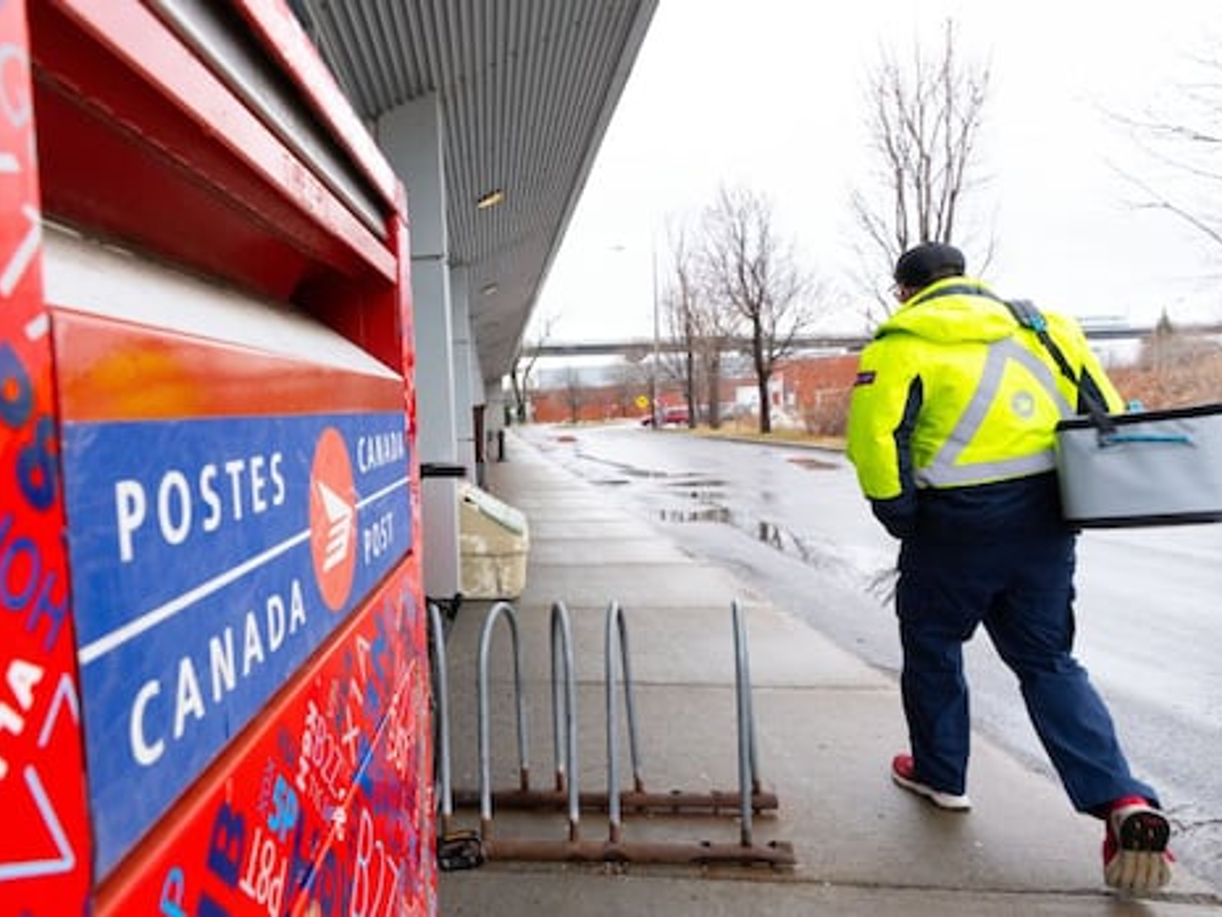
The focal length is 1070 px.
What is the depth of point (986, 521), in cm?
278.6
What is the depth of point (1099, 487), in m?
2.660
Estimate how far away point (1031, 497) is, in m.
2.784
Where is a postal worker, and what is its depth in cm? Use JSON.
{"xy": [986, 537], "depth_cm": 280.2}
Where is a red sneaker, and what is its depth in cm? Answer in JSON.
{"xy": [1136, 847], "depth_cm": 268.4}
